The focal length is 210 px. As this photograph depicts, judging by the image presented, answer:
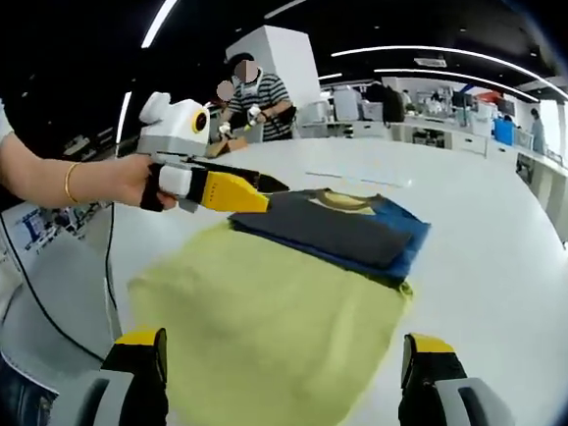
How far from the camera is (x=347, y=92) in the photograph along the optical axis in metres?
2.111

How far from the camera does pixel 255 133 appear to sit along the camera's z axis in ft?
5.266

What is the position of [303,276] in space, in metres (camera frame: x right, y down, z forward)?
(0.024, 0.077, 0.244)

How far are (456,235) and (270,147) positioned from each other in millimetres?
1081

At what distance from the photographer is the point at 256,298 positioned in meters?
0.220

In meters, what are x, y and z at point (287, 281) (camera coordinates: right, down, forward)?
(0.005, 0.082, 0.241)

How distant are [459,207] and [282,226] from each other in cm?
35.4

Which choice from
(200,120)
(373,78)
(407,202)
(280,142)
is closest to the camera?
(200,120)

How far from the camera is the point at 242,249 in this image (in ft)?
1.037

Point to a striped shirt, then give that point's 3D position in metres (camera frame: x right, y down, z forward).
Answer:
[258,98], at (-0.204, -0.953, 1.531)

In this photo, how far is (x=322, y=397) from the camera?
0.109 m

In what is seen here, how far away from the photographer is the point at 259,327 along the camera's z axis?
0.182 m

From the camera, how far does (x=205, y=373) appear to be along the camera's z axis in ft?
0.465

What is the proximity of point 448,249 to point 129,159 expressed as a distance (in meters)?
0.421

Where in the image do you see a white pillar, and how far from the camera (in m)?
(286, 67), 2.580 m

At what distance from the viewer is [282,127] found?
163.7 centimetres

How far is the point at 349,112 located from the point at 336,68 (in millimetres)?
4116

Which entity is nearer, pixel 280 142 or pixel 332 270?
pixel 332 270

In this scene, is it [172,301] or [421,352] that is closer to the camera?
[421,352]
